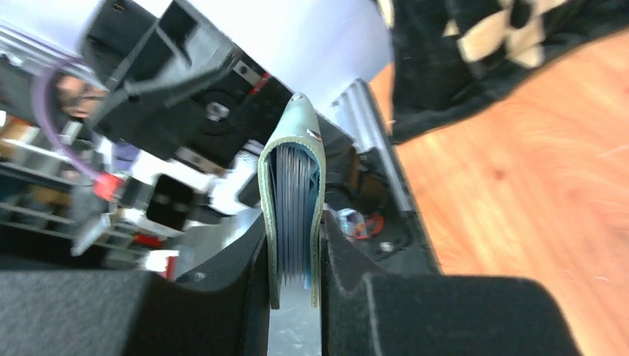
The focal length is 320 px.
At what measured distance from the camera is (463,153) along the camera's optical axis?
0.43m

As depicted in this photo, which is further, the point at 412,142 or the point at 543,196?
the point at 412,142

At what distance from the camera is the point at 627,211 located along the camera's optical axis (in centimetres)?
28.3

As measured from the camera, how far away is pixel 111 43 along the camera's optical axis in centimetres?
24.9

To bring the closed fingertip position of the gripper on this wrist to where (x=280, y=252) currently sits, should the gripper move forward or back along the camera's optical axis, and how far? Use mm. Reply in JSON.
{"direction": "back", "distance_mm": 39}

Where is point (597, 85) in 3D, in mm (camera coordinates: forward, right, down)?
(337, 305, -96)

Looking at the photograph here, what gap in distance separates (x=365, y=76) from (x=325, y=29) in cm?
13.9

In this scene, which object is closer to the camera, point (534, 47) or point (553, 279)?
point (553, 279)

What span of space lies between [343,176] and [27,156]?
175.76 inches

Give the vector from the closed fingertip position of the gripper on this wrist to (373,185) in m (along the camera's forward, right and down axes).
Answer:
(0.330, 0.099, -0.005)

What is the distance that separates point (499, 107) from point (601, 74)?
0.10 m

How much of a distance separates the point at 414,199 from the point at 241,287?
42.9 centimetres

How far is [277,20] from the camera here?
601 mm

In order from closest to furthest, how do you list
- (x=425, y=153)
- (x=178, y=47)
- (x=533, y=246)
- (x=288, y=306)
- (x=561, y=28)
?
(x=178, y=47) < (x=533, y=246) < (x=561, y=28) < (x=425, y=153) < (x=288, y=306)

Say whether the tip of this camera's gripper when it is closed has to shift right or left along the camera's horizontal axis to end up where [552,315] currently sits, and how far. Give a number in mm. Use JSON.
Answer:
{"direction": "right", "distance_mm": 29}

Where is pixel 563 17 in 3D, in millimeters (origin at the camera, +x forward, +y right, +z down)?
(339, 270, -170)

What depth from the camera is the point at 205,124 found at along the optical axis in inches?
9.62

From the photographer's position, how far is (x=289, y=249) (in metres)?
0.11

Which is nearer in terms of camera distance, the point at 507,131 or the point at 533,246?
the point at 533,246

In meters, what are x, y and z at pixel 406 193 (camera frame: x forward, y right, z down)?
(0.487, 0.144, 0.026)

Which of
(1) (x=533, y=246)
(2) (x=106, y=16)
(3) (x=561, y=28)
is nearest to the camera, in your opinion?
(2) (x=106, y=16)

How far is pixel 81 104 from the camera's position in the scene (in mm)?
645

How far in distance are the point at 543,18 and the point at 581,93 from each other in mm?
92

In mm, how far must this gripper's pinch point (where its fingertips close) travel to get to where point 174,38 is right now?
136

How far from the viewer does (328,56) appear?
2.184 ft

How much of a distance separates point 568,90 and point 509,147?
3.32 inches

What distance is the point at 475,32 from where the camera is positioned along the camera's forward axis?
356 millimetres
